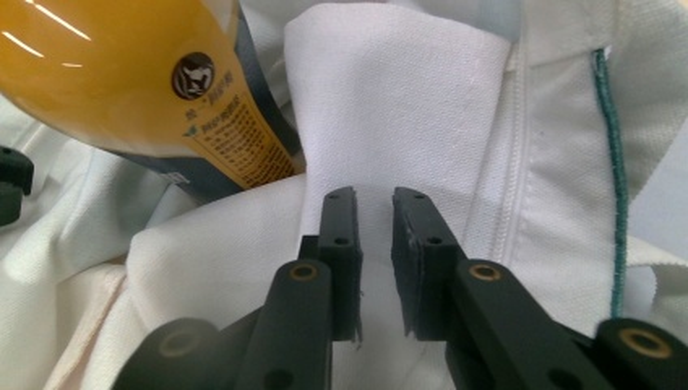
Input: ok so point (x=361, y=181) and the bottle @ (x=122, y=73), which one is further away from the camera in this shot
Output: point (x=361, y=181)
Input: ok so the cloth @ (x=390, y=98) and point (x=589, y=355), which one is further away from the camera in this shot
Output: cloth @ (x=390, y=98)
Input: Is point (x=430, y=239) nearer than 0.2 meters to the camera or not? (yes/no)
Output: yes
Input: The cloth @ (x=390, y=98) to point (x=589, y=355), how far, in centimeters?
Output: 8.9
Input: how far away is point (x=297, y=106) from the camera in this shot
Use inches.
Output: 4.2
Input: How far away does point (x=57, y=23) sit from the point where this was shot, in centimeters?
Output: 6.6
